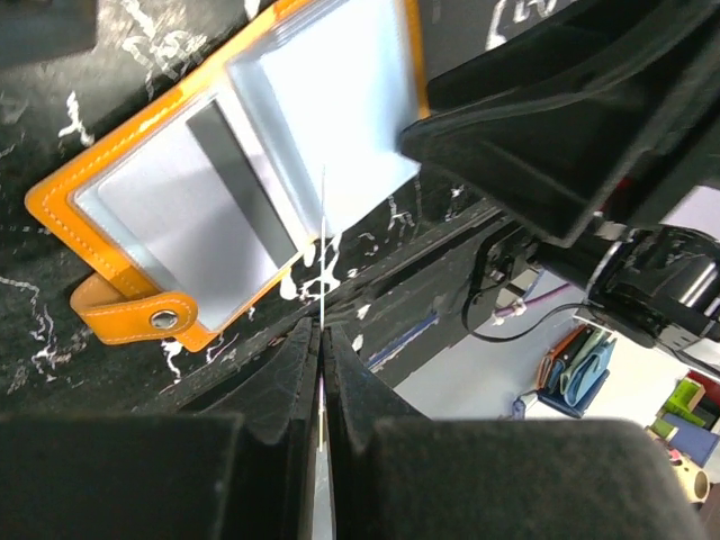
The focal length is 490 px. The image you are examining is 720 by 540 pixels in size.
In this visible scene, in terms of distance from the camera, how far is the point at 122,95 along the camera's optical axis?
0.468ft

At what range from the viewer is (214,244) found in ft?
0.61

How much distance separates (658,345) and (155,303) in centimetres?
36.9

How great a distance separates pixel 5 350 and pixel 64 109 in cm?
8.6

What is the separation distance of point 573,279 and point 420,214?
199 millimetres

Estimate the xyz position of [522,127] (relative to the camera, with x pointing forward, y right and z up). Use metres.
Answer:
(0.184, 0.060, 0.053)

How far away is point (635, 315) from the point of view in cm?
37.8

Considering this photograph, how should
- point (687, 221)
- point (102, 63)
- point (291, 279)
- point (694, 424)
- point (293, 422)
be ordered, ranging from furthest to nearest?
point (694, 424) → point (687, 221) → point (291, 279) → point (102, 63) → point (293, 422)

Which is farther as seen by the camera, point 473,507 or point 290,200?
point 290,200

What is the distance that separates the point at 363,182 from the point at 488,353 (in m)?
0.39

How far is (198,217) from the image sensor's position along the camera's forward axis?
175mm

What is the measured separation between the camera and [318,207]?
0.21m

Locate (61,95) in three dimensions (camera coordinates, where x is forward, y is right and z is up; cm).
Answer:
(13.1, -8.4, 4.9)

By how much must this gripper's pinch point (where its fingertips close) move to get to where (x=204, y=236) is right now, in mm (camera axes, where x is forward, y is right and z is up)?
(32, -47, 32)

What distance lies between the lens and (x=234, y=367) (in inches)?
9.90

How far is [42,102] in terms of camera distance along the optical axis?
0.13 metres

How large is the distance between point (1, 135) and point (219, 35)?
7.2cm

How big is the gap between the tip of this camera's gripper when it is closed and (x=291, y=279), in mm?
100

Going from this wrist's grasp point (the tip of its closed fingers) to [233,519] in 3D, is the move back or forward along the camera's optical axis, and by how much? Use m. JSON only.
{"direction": "back", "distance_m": 0.113}

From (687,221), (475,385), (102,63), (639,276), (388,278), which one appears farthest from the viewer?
(687,221)

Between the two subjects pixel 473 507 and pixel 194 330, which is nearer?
pixel 473 507

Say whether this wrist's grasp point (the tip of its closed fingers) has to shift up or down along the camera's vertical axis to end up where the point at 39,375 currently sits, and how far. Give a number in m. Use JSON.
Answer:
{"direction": "down", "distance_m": 0.020}

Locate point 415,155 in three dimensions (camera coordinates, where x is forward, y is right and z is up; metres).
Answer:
(0.215, 0.024, 0.050)

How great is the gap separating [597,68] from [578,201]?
0.169 feet

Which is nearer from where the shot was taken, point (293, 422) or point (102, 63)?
point (293, 422)

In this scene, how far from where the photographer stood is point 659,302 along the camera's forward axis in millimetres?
361

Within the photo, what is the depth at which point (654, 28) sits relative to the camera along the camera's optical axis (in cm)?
13.7
